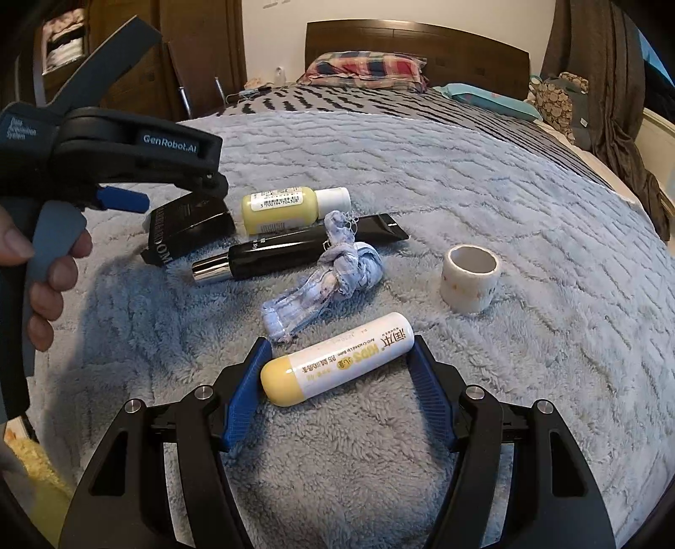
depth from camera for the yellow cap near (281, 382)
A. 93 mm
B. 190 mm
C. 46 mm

A

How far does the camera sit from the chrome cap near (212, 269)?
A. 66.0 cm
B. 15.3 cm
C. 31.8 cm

B

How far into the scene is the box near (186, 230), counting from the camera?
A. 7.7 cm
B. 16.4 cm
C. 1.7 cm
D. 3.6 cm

B

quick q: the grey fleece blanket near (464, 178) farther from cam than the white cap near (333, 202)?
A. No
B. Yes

B

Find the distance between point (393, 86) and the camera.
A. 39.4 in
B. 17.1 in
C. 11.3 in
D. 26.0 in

A

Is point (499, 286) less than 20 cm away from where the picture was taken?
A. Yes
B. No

A

